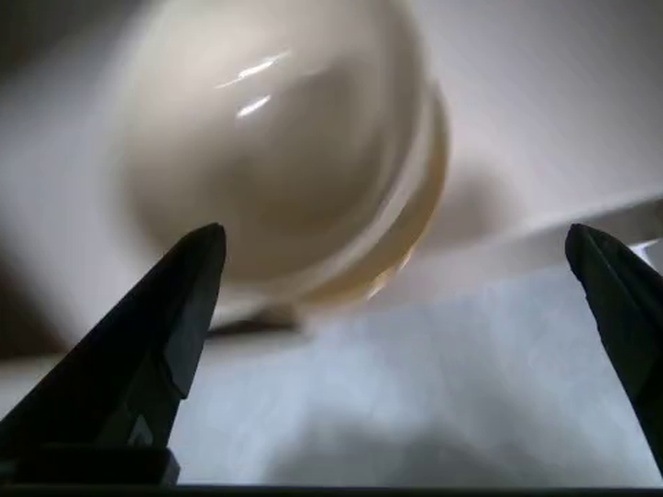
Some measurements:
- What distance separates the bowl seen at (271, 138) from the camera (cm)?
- 23.9 cm.
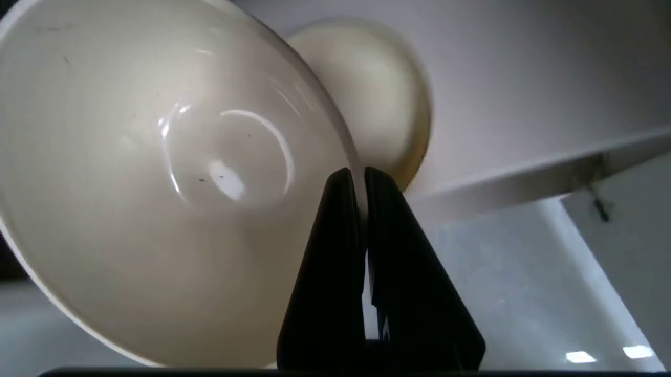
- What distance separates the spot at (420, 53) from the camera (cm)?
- 21.4 cm.
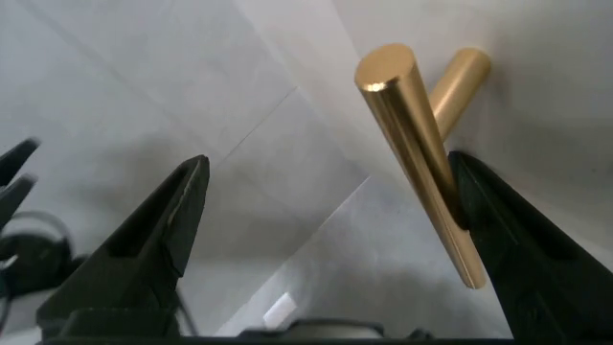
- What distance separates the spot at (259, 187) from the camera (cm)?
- 69.3 cm.
